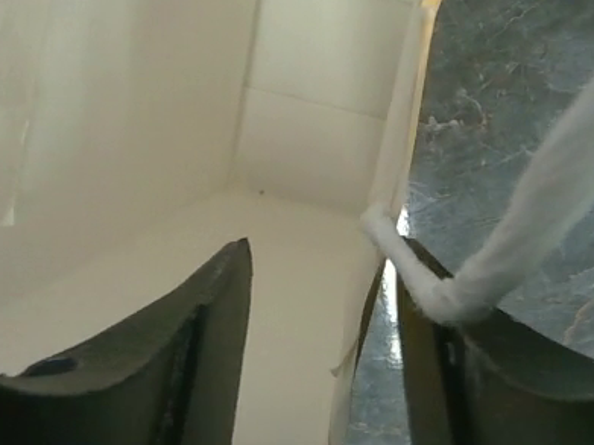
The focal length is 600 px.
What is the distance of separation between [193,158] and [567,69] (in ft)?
0.74

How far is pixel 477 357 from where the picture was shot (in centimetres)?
7.8

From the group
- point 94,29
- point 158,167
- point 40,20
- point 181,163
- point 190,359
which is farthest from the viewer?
point 181,163

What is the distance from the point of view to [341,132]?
0.37 metres

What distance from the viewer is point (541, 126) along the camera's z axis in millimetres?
355

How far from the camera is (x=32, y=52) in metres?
0.18

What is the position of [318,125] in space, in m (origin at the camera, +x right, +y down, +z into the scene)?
(0.014, -0.061, 0.371)

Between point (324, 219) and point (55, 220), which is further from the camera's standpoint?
point (324, 219)

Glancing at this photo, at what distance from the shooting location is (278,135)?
376 mm

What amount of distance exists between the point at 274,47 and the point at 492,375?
0.32 meters

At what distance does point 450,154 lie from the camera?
0.37 meters

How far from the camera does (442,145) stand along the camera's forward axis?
37.1 centimetres

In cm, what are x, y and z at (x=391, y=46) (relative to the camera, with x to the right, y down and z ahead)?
(5.7, -10.7, 35.1)

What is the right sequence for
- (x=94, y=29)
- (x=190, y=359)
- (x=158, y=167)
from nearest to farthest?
(x=190, y=359), (x=94, y=29), (x=158, y=167)

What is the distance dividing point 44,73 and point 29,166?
0.03m

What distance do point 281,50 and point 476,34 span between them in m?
0.12

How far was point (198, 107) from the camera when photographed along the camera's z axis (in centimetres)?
30.7

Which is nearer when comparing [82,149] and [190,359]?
[190,359]

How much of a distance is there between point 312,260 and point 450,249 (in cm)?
13.3

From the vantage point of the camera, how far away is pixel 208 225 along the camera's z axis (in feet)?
1.02

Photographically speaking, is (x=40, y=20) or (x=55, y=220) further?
(x=55, y=220)

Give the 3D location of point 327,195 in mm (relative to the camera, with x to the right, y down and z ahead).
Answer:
(19, -18, 377)
